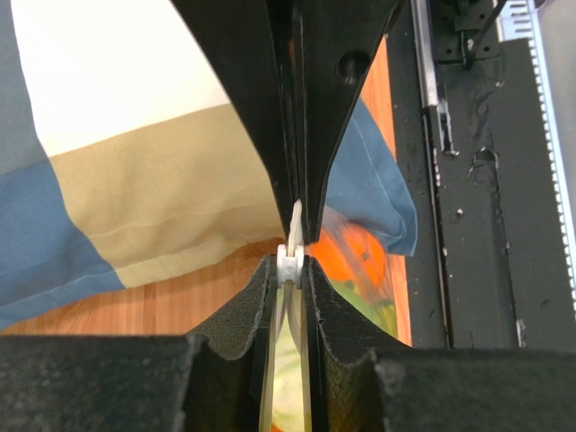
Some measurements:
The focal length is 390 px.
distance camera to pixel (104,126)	29 centimetres
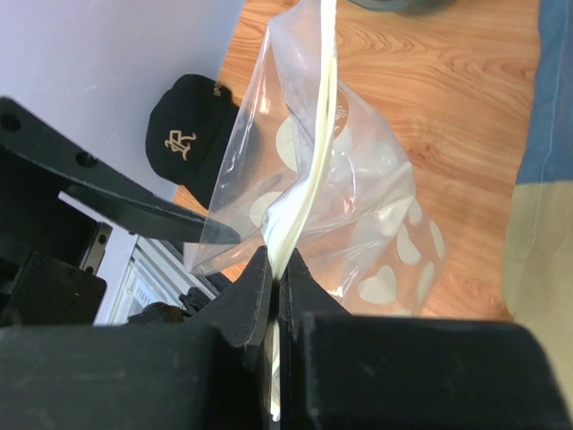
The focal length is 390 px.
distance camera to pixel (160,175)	66 centimetres
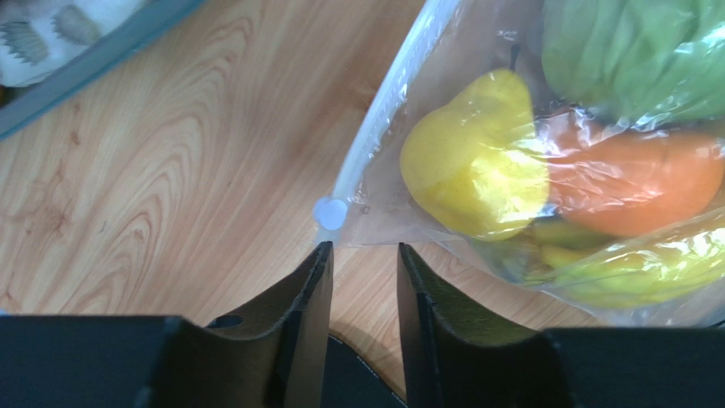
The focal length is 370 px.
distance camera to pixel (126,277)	29 centimetres
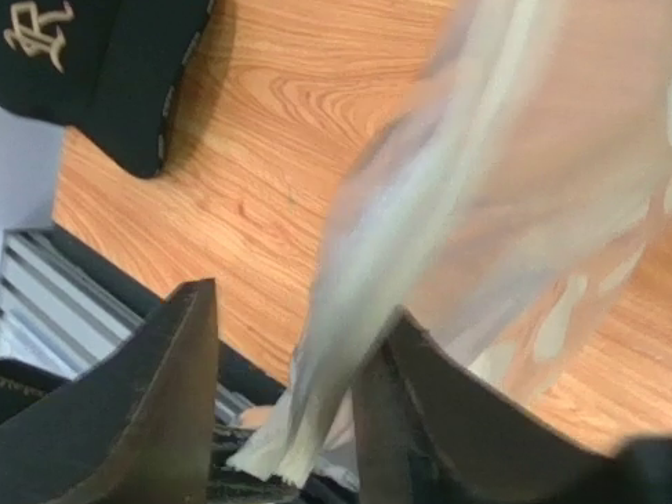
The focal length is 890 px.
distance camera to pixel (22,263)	74 centimetres
